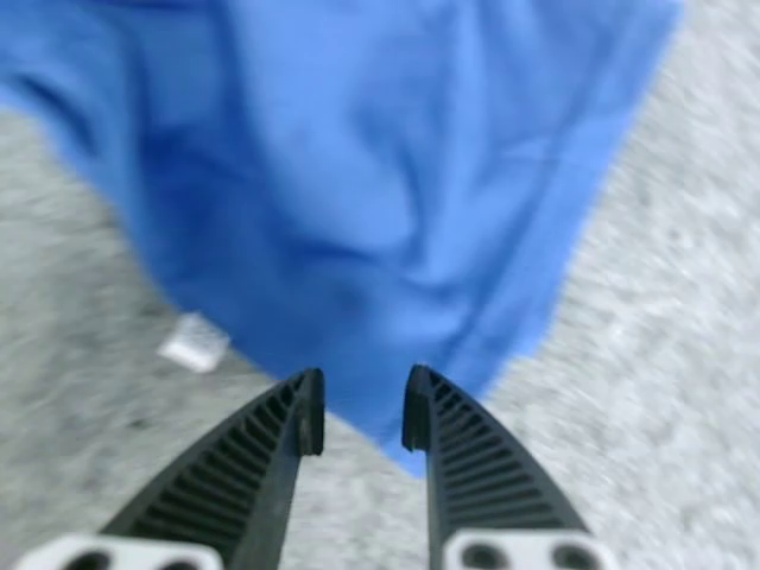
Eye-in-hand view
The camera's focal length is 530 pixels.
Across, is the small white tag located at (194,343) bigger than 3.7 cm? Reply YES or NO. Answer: NO.
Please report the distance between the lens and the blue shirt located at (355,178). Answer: About 17.4 cm.
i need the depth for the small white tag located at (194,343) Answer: About 16.9 cm.
